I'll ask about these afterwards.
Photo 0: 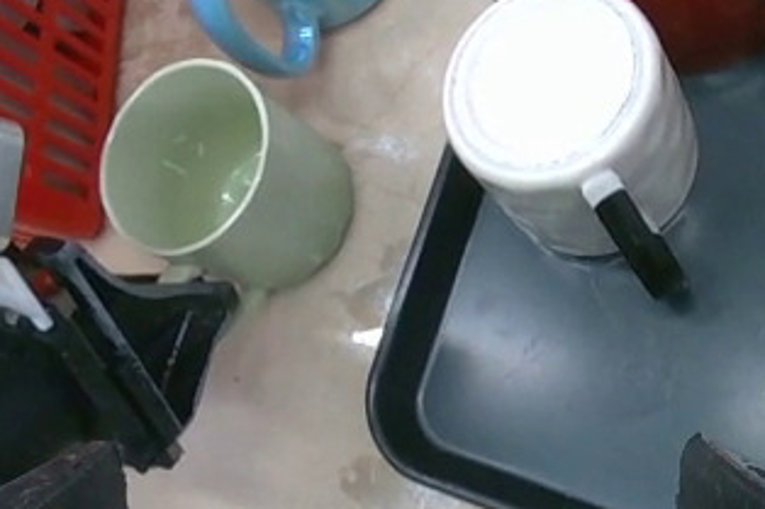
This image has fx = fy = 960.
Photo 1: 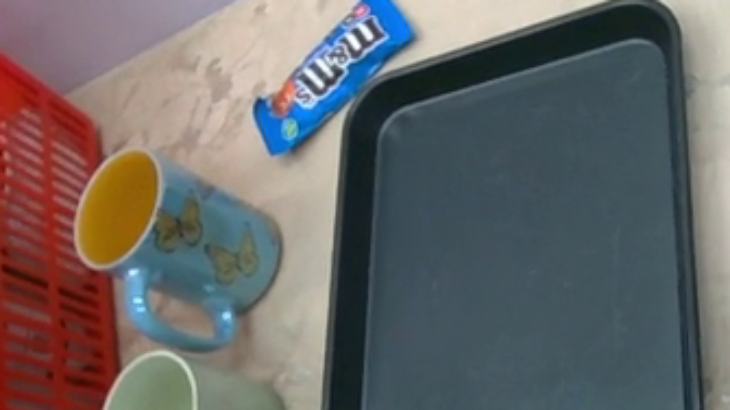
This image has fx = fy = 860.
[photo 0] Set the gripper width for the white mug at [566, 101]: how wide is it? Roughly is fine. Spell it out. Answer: eight centimetres
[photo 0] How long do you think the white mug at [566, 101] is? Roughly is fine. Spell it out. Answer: eleven centimetres
